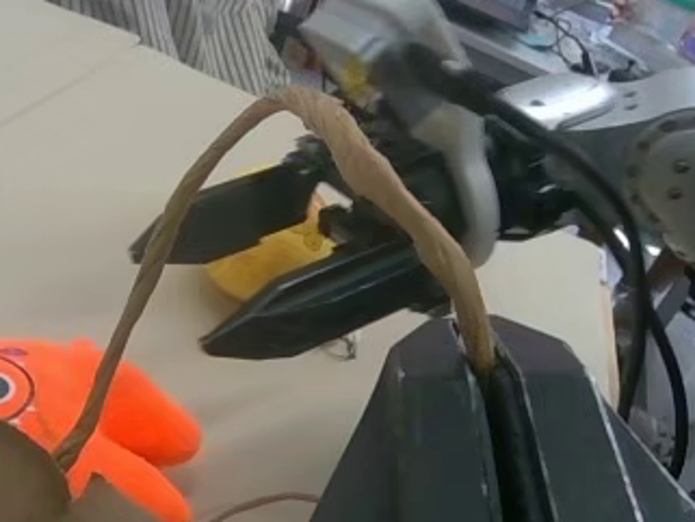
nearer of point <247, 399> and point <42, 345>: point <42, 345>
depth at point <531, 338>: 83 mm
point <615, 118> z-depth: 309 mm
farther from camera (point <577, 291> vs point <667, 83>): point <577, 291>
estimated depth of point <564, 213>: 312 mm
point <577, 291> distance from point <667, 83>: 313 mm
